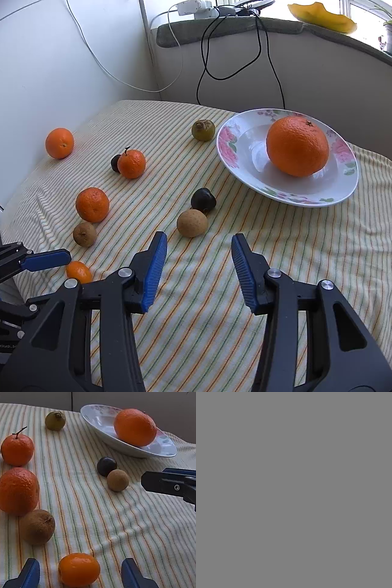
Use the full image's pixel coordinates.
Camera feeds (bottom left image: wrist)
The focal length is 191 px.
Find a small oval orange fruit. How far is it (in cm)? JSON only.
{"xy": [79, 569], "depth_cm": 11.6}
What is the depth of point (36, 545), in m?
0.140
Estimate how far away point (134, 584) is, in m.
0.090
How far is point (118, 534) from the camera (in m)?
0.169
